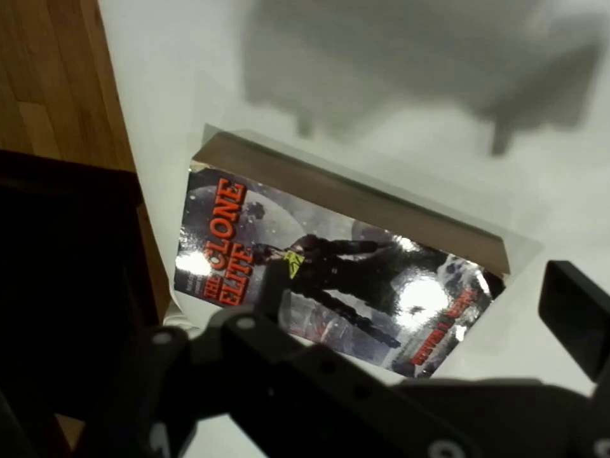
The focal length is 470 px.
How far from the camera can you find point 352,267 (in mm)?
249

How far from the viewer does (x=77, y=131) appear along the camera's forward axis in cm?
94.8

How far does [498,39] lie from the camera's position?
20.7cm

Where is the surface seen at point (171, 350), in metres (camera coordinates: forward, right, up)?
(0.105, -0.030, -0.027)

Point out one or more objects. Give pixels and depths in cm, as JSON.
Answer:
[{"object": "book", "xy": [328, 254], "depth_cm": 24.8}]

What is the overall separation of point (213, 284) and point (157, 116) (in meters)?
0.102

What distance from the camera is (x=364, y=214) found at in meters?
0.241

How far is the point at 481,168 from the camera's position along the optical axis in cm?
24.2

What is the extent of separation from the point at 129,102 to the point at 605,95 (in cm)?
24.6

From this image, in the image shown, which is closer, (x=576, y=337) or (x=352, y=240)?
(x=576, y=337)

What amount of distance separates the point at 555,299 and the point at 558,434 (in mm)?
77

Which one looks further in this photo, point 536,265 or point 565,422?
point 536,265

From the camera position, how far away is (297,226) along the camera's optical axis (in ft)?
0.797

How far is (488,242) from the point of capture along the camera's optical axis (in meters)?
0.252

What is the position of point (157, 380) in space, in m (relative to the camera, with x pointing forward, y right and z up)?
(0.095, -0.030, -0.030)

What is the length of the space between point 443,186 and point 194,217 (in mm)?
136

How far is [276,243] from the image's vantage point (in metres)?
0.252

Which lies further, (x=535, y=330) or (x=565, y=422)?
(x=535, y=330)
